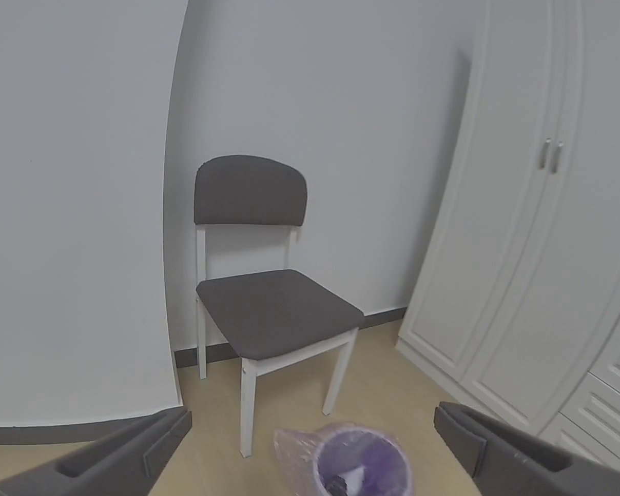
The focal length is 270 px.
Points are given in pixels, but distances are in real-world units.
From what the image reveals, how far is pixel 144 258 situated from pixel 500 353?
3.898 ft

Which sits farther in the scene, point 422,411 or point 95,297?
point 422,411

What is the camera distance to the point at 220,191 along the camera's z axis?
2.359ft

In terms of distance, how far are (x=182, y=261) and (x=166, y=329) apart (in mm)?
291

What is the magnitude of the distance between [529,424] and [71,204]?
149.9 centimetres

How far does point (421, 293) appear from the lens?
1173 mm

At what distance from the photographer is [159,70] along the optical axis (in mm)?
408

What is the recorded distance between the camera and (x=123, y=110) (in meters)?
0.40

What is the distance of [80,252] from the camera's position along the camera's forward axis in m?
0.43

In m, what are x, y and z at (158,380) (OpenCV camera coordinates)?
(-0.411, 0.348, 0.597)

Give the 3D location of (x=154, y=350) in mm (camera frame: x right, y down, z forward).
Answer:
(-390, 249, 572)

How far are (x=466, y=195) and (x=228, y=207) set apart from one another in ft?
2.96

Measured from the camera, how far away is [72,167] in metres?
0.38

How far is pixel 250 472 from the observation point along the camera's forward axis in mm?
584

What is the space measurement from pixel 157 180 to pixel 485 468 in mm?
582

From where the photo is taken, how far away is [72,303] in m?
0.44

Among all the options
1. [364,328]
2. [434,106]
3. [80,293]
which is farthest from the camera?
[364,328]

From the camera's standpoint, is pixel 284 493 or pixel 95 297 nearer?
pixel 95 297

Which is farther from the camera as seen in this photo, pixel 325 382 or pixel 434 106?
pixel 434 106

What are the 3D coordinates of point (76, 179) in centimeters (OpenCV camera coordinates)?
(-42.9, -14.0, 39.0)

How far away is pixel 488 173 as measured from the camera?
897mm

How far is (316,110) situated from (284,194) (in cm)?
32.5

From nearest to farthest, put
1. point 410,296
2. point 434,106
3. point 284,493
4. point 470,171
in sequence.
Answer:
1. point 284,493
2. point 470,171
3. point 434,106
4. point 410,296
